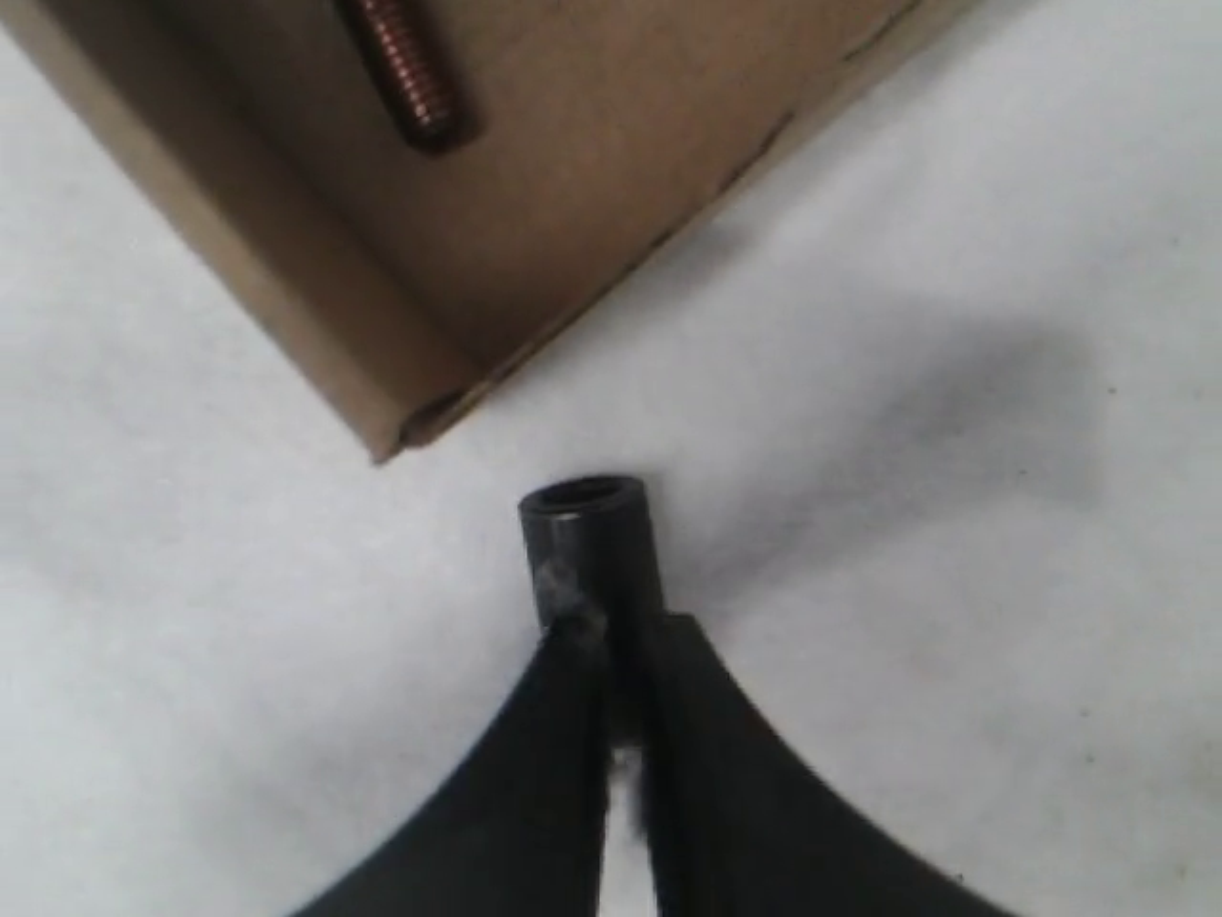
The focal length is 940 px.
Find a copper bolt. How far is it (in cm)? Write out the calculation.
Position in the image: (392, 29)
Endpoints: (374, 83), (439, 51)
Size in pixels = √((439 − 374)² + (83 − 51)²) = 72 px
True size ≈ 1.0 cm
Depth = focal length × true size / size in pixels = 940 × 1.0 / 72 = 13.1 cm
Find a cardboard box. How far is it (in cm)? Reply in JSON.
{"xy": [405, 276], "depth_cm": 13.7}
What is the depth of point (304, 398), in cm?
13.8
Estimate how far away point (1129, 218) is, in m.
0.14
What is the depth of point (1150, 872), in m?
0.15
